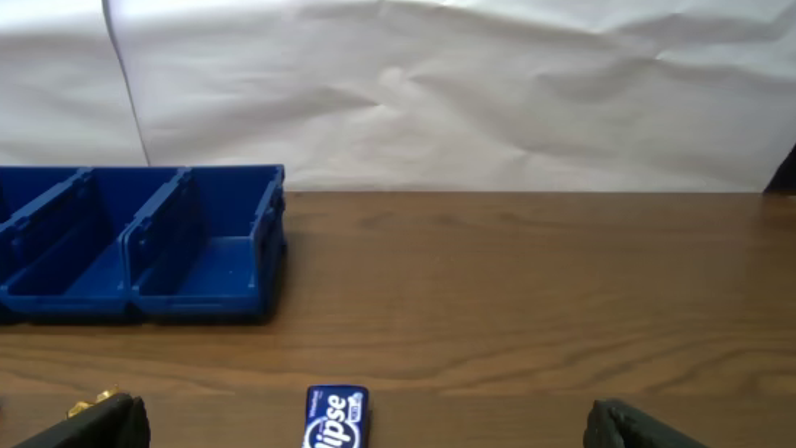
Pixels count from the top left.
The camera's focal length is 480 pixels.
the tray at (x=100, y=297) from gripper fingertips (inches)	13.2
